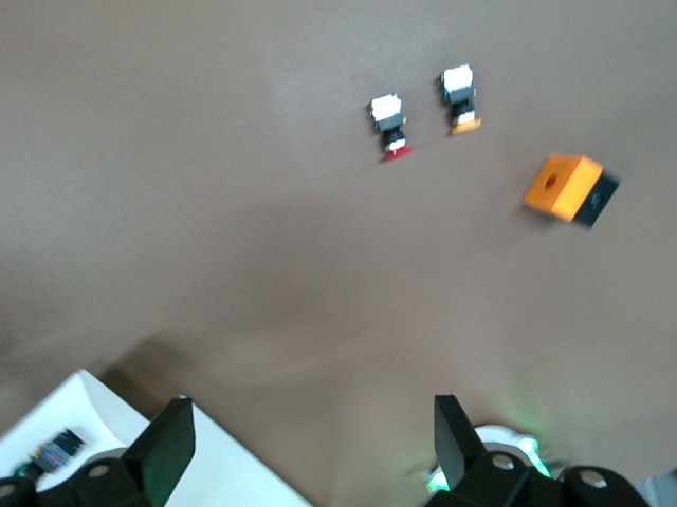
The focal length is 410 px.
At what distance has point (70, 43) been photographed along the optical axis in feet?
1.59

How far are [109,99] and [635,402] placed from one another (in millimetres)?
944

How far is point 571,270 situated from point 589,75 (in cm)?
28.0

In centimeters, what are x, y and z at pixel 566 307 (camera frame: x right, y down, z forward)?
(35.7, 8.4, 64.5)

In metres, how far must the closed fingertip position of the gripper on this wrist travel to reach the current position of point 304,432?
0.55

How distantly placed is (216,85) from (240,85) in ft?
0.10

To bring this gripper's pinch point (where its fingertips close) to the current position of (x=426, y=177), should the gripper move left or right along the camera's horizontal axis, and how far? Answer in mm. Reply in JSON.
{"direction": "right", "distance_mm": 130}

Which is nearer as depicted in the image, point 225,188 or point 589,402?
point 225,188

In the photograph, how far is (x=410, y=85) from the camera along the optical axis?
0.53 metres

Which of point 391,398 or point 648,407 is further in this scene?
point 648,407

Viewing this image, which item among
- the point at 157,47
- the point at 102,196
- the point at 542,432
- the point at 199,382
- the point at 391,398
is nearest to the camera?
the point at 157,47

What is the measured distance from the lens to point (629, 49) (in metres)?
0.54

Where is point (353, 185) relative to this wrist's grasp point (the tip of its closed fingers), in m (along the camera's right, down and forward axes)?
(0.028, -0.155, 0.397)

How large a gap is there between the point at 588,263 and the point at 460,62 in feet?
1.18

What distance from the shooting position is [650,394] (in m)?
0.71

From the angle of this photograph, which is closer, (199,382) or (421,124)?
(421,124)

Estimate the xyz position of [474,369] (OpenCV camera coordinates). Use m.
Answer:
(0.216, 0.185, 0.663)

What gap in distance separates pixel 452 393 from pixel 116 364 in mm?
524

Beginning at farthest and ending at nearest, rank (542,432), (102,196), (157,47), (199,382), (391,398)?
1. (542,432)
2. (391,398)
3. (199,382)
4. (102,196)
5. (157,47)

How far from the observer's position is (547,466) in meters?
0.73

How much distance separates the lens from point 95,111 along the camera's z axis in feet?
1.66

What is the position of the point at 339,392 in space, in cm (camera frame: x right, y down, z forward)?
(-0.3, 21.9, 65.0)

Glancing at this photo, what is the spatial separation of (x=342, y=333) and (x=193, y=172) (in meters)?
0.31

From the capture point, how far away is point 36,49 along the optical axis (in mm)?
483

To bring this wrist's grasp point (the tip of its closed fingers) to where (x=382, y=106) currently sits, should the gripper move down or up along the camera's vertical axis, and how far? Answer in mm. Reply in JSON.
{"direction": "up", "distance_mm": 246}

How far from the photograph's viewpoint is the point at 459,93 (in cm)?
51.5

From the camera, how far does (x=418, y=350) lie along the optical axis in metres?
0.64
